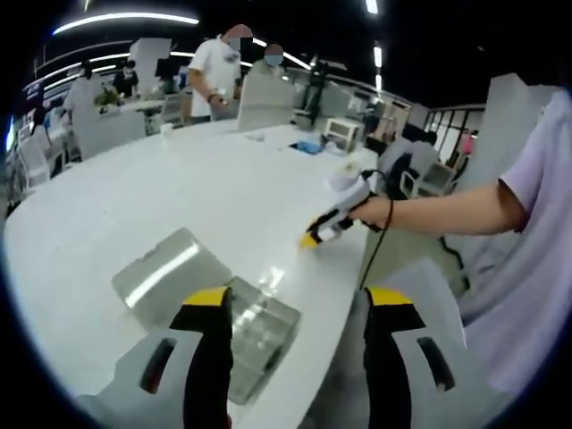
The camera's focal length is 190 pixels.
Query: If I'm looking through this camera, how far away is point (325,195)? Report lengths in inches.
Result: 25.2 in
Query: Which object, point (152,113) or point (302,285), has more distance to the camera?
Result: point (152,113)
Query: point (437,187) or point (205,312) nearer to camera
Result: point (205,312)
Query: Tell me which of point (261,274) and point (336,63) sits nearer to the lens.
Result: point (261,274)
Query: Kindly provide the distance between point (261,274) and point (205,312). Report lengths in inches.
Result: 10.6 in
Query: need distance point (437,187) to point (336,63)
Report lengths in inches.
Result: 179.0 in
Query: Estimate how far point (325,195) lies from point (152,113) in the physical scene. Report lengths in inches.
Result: 115.4 in
